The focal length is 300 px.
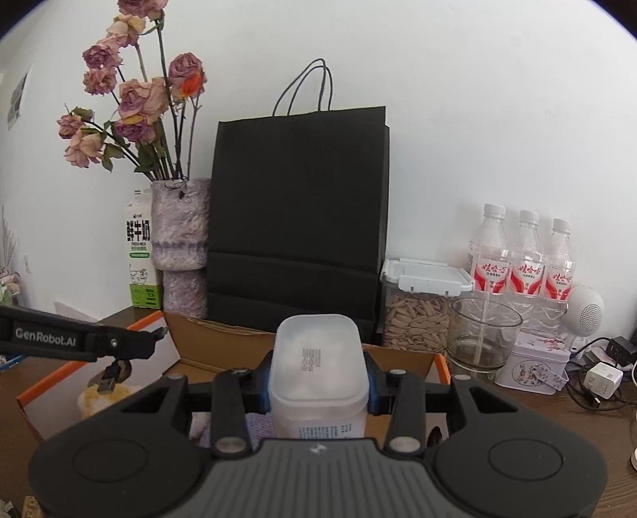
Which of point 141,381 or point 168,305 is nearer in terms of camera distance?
point 141,381

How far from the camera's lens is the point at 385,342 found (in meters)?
0.379

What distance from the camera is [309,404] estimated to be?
0.091 metres

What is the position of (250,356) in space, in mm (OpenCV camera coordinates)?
(-78, 77, 320)

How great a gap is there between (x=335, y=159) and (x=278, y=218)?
0.107m

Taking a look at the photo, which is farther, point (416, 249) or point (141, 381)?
point (416, 249)

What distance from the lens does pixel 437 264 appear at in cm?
42.5

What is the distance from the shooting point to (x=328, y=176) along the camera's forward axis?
341mm

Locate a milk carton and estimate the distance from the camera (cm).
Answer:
(139, 247), 48.2 cm

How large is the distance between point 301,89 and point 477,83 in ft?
0.947

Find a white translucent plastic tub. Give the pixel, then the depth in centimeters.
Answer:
(319,359), 11.1 centimeters

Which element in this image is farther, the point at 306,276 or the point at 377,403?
the point at 306,276

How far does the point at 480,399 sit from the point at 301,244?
32.1 centimetres

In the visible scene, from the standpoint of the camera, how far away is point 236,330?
316 mm

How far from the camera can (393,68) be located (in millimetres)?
366

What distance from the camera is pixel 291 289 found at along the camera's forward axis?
0.395 meters

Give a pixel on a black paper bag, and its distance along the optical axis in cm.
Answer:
(299, 219), 36.8 cm

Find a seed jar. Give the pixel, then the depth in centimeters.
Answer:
(418, 319), 35.3 centimeters

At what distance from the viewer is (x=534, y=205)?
36.2 centimetres

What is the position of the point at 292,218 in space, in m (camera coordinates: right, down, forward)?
(-0.035, -0.088, 0.371)

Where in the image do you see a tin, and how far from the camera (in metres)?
[534,363], 0.295 metres

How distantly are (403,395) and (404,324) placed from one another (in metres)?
0.295

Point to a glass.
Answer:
(484, 335)
